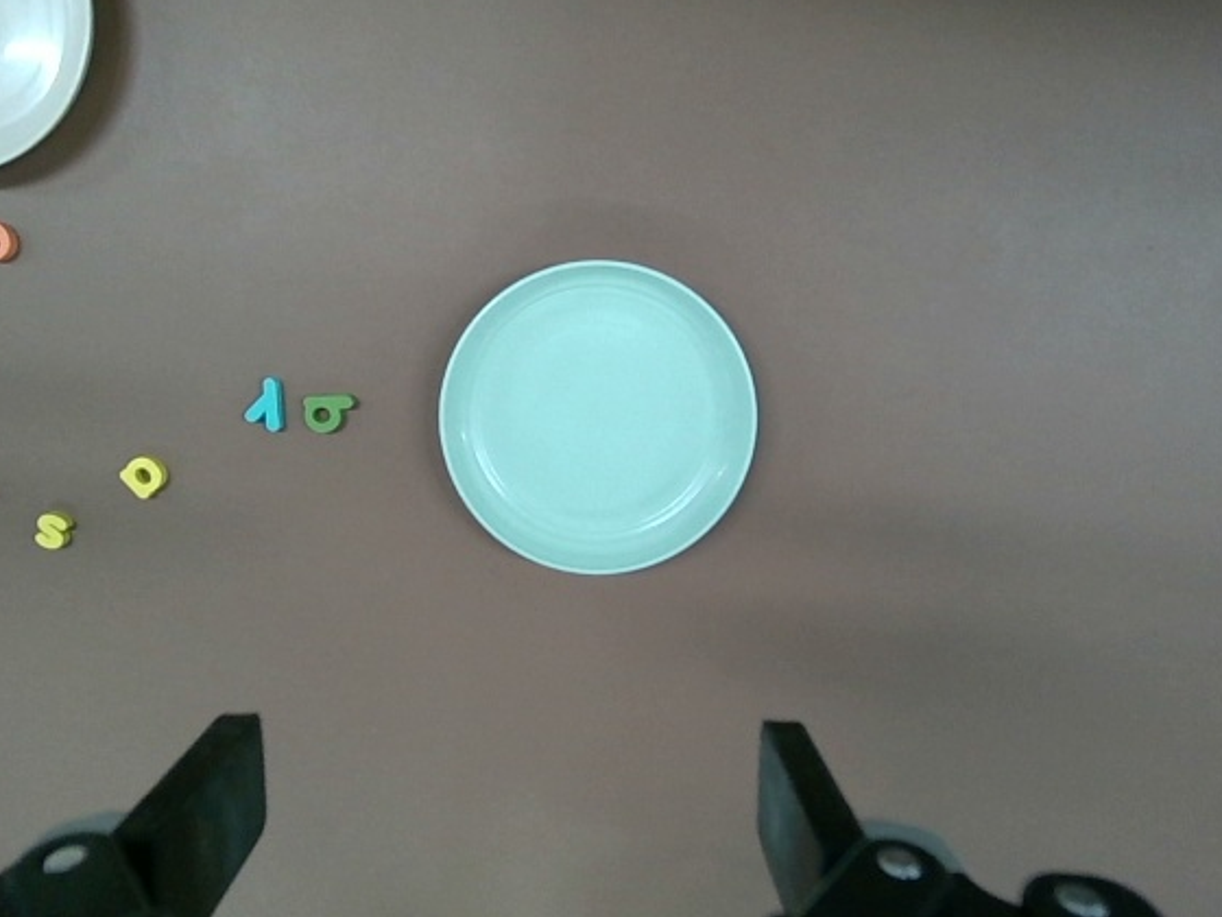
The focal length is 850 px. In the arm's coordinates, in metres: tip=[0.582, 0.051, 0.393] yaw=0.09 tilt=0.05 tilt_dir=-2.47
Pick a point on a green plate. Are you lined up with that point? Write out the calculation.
Green plate: pixel (596, 405)
Going straight down, the gripper lands at: (575, 438)
Gap right in the image ≈ 0.014 m
Gap up in the image ≈ 0.022 m
Image right, in the arm's axes = (cos(yaw), sin(yaw)) = (cos(0.09), sin(0.09)) = (0.996, 0.090)
Image up, in the arm's axes = (-sin(yaw), cos(yaw)) = (-0.090, 0.996)
Move = gap right · image right + gap up · image up = 0.014 · (0.996, 0.090) + 0.022 · (-0.090, 0.996) = (0.012, 0.023) m
Target = tip + move = (0.582, 0.051) + (0.012, 0.023) = (0.594, 0.074) m
Distance to move = √(0.012² + 0.023²) = 0.026 m
Lined up (within 0.02 m)? 0.026 ≥ 0.02, so no
